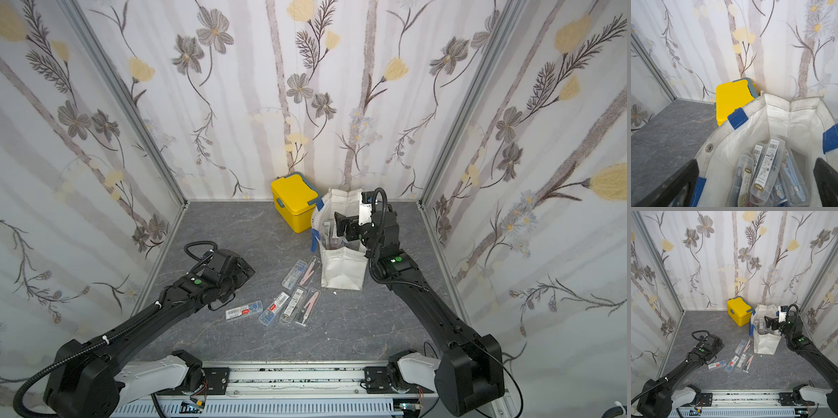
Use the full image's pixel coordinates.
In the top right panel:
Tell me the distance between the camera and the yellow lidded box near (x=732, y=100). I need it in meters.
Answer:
0.436 m.
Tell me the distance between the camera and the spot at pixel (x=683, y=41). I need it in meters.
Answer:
0.574 m.
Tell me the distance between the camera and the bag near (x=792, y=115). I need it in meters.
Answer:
0.247 m.
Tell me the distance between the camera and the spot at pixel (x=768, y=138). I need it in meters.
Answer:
0.339 m.
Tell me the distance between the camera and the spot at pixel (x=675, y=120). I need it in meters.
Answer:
0.698 m.
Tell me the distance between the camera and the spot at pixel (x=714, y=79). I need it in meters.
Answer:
0.639 m.
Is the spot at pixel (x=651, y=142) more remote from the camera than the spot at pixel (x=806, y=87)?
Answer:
Yes.
